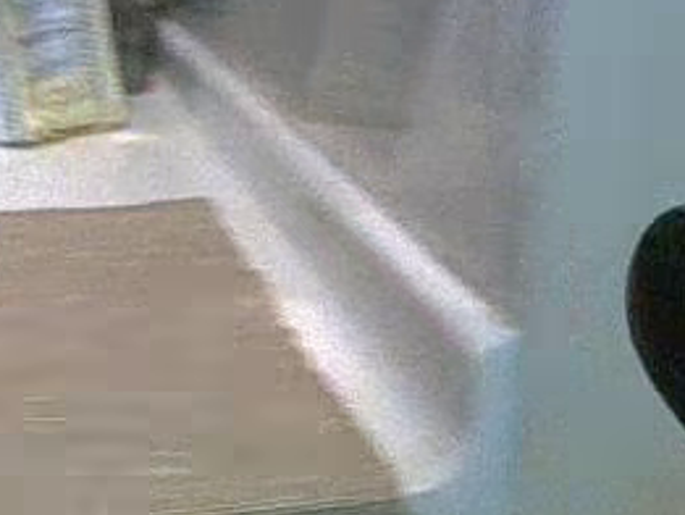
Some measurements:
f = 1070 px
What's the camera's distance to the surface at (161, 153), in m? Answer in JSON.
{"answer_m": 0.514}
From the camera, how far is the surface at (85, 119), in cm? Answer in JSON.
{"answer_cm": 55.5}
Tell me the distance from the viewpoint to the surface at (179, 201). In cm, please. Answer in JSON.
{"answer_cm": 43.6}
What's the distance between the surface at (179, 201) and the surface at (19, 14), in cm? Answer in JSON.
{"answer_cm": 15.6}
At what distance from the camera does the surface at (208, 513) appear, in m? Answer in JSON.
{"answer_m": 0.233}
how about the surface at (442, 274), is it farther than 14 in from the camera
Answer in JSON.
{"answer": false}
